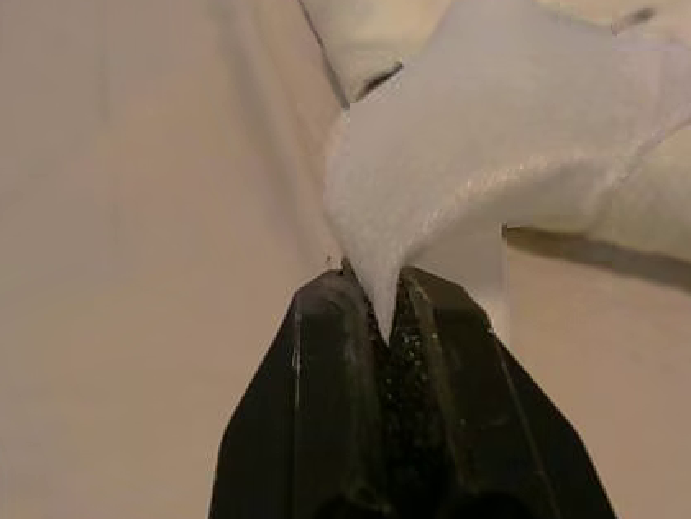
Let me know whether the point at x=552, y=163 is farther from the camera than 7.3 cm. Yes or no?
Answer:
Yes
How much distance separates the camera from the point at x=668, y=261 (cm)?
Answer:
36.5 cm
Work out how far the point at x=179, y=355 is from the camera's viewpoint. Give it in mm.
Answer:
359 mm
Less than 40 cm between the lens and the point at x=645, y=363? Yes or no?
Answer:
Yes
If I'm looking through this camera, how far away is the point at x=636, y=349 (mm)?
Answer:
339 mm
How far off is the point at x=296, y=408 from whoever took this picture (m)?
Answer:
0.065 m
